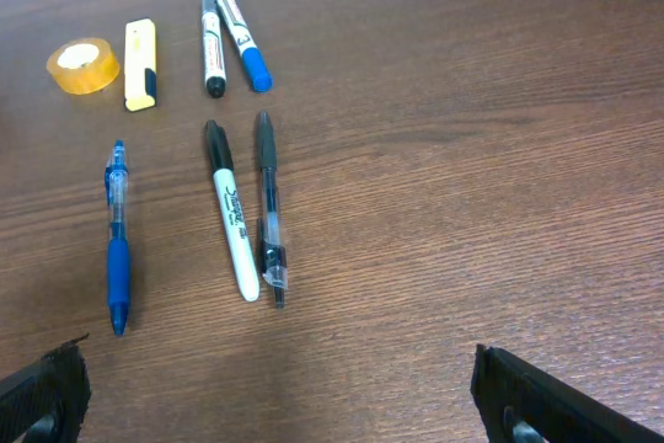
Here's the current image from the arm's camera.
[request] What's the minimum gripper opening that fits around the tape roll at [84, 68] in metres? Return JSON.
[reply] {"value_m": 0.053}
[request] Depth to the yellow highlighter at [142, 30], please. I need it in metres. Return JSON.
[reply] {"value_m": 0.349}
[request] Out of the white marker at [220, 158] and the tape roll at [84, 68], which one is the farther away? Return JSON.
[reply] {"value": "tape roll"}
